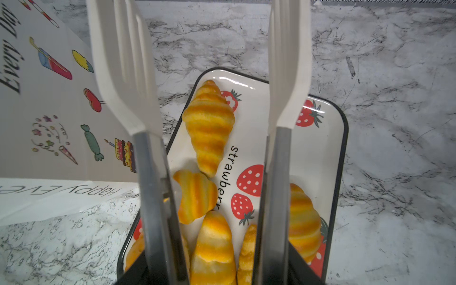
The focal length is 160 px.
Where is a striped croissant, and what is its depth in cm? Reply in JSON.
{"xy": [208, 116], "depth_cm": 23.5}
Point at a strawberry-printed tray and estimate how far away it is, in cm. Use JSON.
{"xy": [320, 132], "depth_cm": 27.0}
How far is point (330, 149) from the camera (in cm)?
26.0
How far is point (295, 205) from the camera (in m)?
0.205
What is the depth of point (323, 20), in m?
0.339
